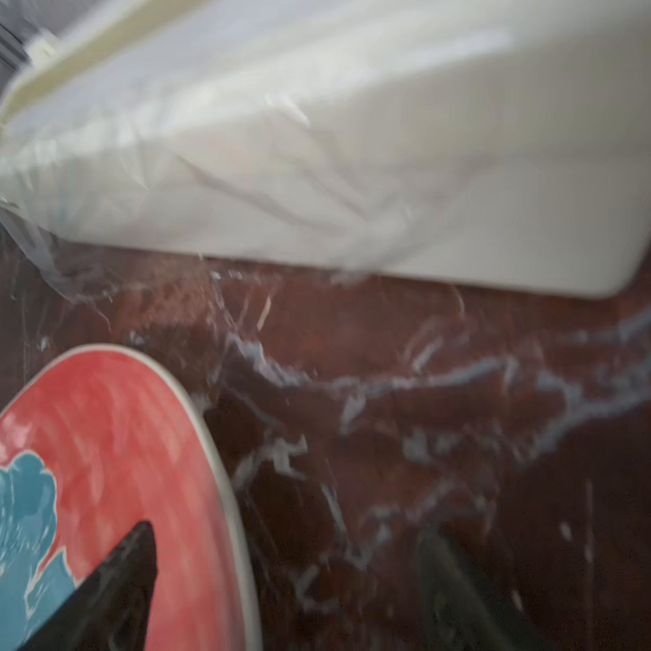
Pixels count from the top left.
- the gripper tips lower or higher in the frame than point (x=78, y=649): higher
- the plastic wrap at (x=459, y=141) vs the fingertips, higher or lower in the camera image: higher
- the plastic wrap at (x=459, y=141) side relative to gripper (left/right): right
